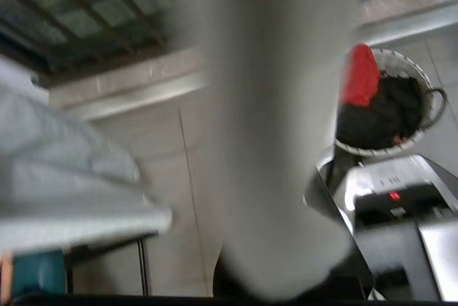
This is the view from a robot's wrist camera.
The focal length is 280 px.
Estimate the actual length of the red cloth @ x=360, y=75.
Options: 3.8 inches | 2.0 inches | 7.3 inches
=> 7.3 inches
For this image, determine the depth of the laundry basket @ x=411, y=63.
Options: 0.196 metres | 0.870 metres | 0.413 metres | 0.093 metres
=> 0.870 metres
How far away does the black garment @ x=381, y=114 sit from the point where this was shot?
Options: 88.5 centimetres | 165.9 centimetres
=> 88.5 centimetres
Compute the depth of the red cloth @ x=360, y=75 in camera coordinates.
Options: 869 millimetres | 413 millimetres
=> 869 millimetres
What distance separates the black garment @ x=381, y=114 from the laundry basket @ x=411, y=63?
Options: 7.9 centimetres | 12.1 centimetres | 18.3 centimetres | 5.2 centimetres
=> 18.3 centimetres
